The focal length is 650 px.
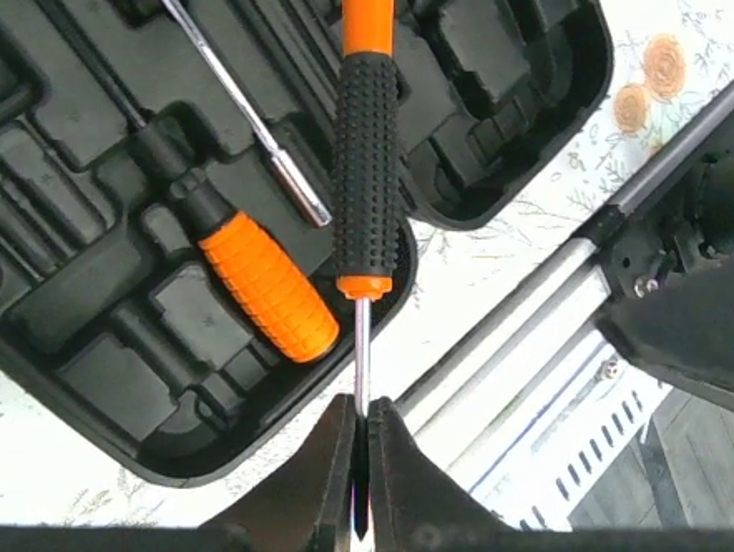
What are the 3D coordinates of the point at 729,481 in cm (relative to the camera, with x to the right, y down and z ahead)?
(26.7, 15.0, 45.7)

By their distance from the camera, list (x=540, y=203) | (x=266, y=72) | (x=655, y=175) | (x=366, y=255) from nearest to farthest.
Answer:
(x=366, y=255) → (x=266, y=72) → (x=540, y=203) → (x=655, y=175)

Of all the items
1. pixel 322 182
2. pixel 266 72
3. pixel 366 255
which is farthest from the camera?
pixel 322 182

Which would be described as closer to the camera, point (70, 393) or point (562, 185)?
point (70, 393)

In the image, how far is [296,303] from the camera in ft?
0.803

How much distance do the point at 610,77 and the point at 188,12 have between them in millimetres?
205

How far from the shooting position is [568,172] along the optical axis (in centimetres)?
35.9

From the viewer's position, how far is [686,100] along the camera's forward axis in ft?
1.339

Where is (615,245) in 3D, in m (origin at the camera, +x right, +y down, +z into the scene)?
(0.141, -0.017, 0.366)

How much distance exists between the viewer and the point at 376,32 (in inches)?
4.91

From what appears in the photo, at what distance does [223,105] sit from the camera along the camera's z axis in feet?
0.778

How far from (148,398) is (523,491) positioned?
222 millimetres

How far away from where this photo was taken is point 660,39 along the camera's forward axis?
39.2 centimetres

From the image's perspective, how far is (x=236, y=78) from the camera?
23.9 cm

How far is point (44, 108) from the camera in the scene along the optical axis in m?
0.207

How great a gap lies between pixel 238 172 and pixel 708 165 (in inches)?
11.70

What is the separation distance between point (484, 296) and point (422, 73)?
0.381 ft

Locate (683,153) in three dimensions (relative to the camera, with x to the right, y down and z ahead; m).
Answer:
(0.195, -0.075, 0.400)

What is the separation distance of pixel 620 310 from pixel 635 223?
0.903 feet

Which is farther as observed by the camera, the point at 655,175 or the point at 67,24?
the point at 655,175

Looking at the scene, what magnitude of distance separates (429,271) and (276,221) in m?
0.089

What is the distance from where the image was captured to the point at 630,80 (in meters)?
0.380

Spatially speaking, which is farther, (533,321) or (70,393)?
(533,321)
